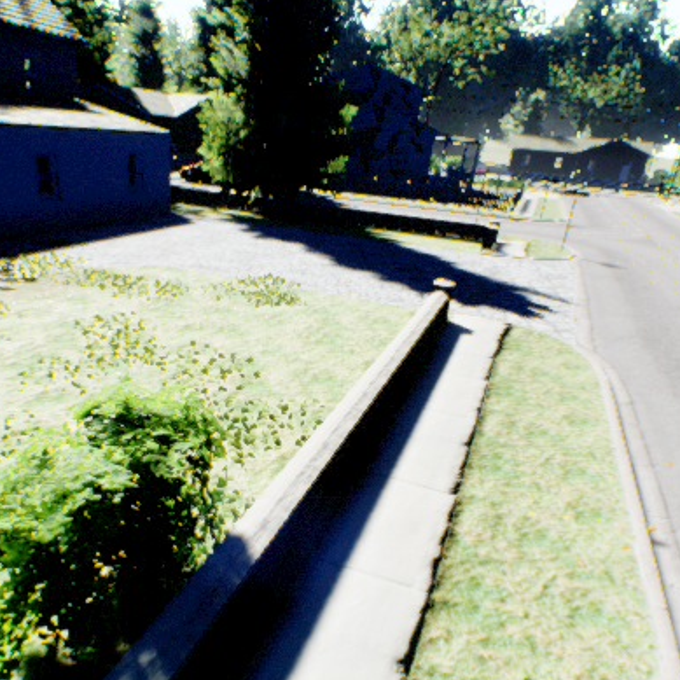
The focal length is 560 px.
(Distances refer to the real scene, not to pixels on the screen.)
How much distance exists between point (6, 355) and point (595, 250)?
83.7 ft

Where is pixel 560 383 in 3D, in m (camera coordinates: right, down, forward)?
(4.02, 0.86, 10.48)

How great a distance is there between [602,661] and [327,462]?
118 inches

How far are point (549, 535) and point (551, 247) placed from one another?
22766 millimetres

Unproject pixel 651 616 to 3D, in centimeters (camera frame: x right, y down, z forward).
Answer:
(287, 257, 505)

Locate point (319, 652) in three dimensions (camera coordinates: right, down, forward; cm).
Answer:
(-17, 254, 424)

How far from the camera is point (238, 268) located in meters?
17.5

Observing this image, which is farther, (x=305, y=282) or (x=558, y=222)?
(x=558, y=222)

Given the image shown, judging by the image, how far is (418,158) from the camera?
158 ft

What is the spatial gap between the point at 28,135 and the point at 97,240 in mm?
3998

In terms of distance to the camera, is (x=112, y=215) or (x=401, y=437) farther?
(x=112, y=215)

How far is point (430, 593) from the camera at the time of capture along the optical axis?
5022 millimetres

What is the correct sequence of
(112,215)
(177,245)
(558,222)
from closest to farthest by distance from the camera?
(177,245)
(112,215)
(558,222)

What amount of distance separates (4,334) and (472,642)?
9728mm

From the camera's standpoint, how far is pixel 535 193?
212 ft

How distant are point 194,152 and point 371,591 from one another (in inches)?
2493

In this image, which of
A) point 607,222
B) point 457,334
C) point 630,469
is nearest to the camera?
point 630,469

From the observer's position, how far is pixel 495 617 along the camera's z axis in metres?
4.81

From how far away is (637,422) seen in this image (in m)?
9.47

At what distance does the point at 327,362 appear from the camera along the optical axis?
1066 centimetres

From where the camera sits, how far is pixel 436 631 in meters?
4.58

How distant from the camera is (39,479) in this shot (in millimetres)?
3463
